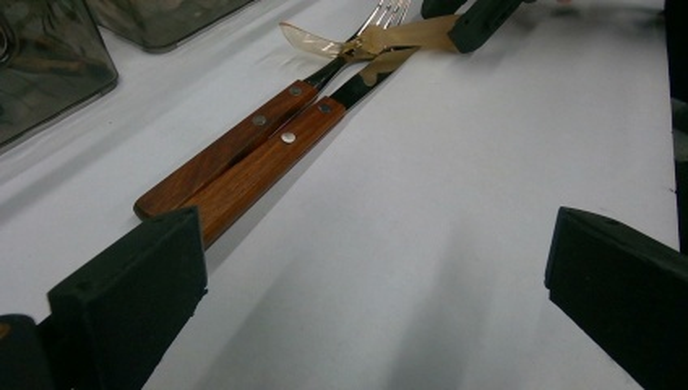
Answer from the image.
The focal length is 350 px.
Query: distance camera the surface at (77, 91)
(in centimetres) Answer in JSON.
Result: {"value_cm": 15.8}
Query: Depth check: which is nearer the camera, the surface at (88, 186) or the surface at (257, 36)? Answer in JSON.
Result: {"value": "surface at (88, 186)"}
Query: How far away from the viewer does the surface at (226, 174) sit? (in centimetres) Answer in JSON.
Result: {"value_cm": 13.4}
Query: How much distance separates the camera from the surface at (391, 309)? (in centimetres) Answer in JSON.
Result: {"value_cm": 12.3}
